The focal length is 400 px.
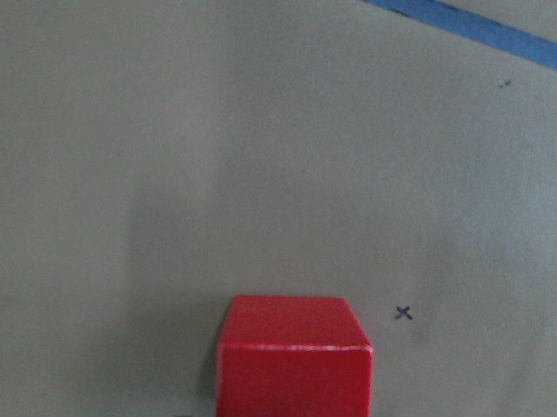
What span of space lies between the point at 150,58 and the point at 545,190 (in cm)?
17.7

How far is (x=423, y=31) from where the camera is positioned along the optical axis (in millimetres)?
166

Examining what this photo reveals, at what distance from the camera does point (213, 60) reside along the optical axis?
0.167 metres

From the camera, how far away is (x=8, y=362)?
0.589ft

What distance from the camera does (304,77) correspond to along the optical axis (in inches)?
6.60

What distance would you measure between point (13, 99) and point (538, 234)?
232 millimetres

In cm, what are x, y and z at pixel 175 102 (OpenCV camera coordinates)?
(-4.4, -4.4, 16.8)

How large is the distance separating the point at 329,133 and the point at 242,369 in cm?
9.9

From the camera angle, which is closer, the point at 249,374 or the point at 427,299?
the point at 249,374

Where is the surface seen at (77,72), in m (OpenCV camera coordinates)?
(-0.084, -0.056, 0.167)

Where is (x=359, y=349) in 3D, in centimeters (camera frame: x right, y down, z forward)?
(2.5, 4.5, 12.8)

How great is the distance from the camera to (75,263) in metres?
0.175

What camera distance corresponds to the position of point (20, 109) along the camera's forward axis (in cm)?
16.8

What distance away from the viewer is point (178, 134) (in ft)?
0.556

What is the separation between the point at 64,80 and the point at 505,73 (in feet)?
0.603

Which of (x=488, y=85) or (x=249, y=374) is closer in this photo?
(x=249, y=374)

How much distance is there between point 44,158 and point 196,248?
74 mm

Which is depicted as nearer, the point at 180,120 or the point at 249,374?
the point at 249,374

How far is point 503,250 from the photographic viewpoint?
176mm

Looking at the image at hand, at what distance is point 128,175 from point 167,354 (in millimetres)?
81

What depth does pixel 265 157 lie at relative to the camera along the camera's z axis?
0.561 feet
